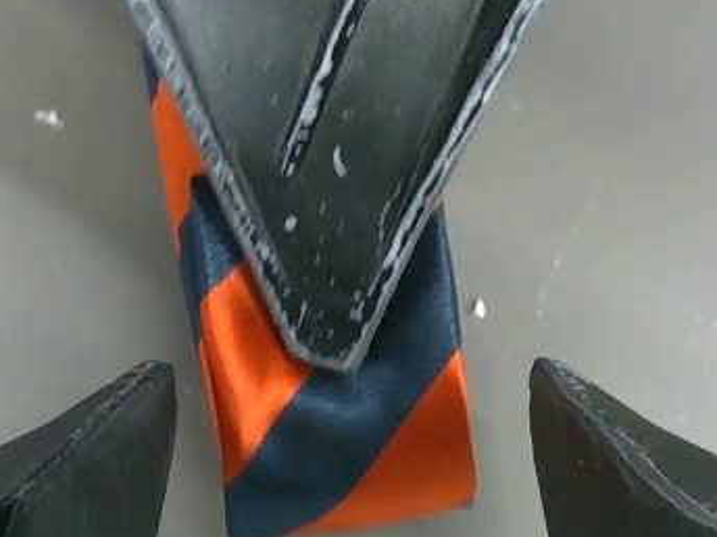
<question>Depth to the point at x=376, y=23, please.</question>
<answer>119 millimeters</answer>
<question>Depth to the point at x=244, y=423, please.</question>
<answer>152 millimeters</answer>
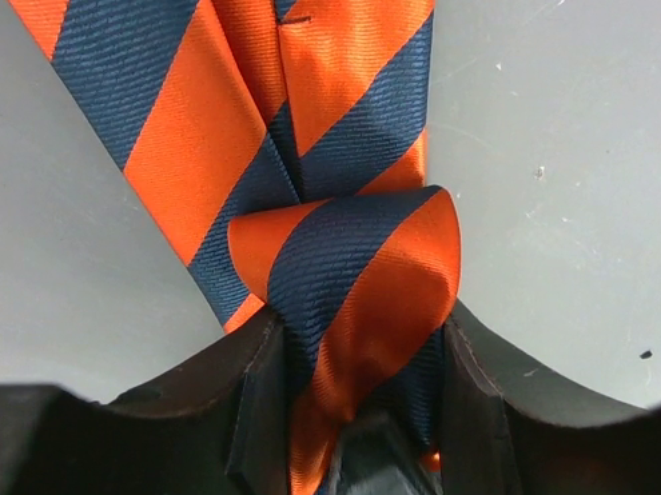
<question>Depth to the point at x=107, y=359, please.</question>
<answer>166 millimeters</answer>
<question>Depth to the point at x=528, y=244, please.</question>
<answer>153 millimeters</answer>
